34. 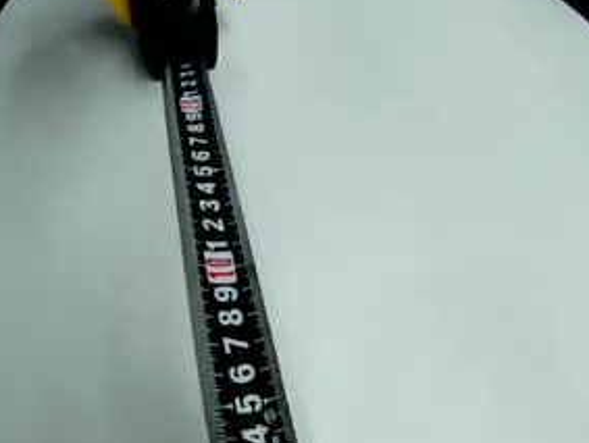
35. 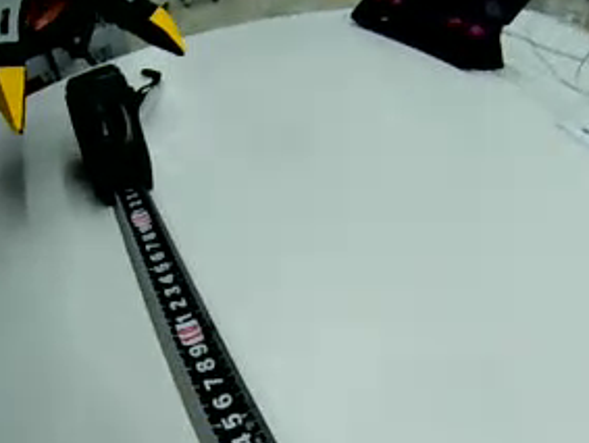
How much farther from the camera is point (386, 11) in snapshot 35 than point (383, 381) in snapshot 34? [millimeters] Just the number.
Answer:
436
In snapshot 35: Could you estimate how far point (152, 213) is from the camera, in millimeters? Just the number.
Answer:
273
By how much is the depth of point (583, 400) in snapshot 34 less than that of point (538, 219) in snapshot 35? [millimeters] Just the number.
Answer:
134
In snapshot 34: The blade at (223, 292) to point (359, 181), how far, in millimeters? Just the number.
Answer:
74
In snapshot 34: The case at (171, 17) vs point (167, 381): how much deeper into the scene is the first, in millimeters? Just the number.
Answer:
85
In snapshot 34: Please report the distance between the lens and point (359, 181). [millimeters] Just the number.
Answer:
182
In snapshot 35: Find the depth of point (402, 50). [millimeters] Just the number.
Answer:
501
